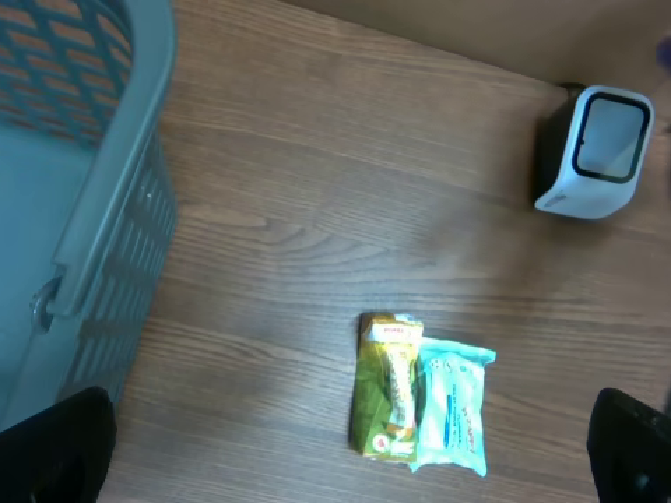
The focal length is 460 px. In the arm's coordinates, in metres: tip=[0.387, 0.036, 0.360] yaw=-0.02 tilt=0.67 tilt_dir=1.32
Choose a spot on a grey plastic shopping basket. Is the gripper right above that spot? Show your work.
Grey plastic shopping basket: at (37, 197)
Where the gripper would land: (275, 356)
Gap right in the picture ≈ -0.230 m
Gap up in the picture ≈ 0.144 m
Picture right, in the arm's axes = (cos(yaw), sin(yaw)) = (cos(-0.02), sin(-0.02)) = (1.000, -0.020)
Picture up, in the arm's axes = (-sin(yaw), cos(yaw)) = (0.020, 1.000)
Move = gap right * picture right + gap up * picture up = -0.230 * (1.000, -0.020) + 0.144 * (0.020, 1.000) = (-0.227, 0.149) m
Target = tip + move = (0.387, 0.036) + (-0.227, 0.149) = (0.160, 0.185) m
Length of the move = sqrt((-0.227)^2 + 0.149^2) = 0.272 m
Lined up (within 0.02 m)? 0.272 >= 0.02, so no
